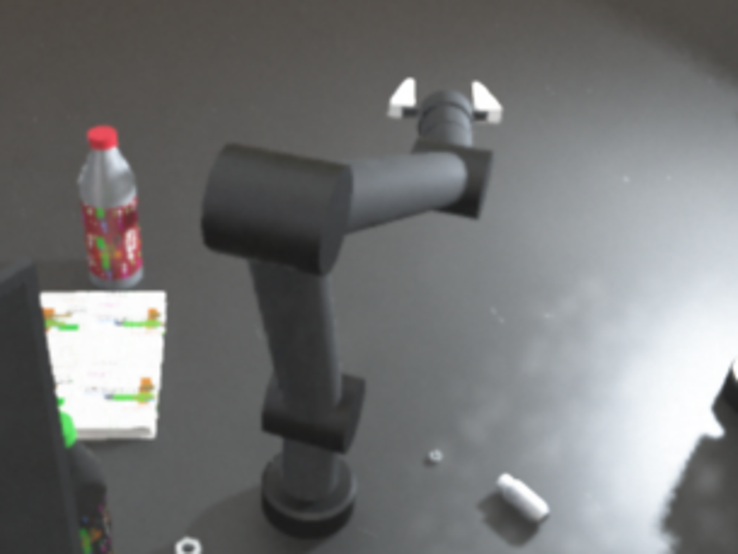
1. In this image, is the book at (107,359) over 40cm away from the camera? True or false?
True.
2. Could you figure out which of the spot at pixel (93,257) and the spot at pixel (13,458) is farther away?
spot at pixel (93,257)
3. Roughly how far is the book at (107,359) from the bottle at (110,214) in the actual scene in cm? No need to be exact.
17
